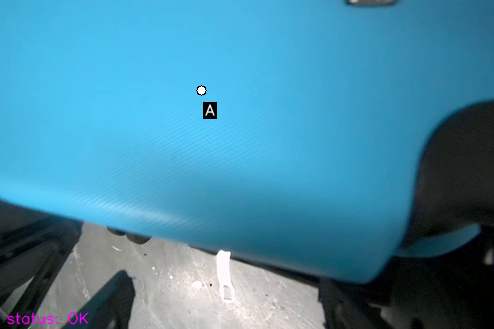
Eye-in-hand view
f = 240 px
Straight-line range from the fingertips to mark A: 70 mm.
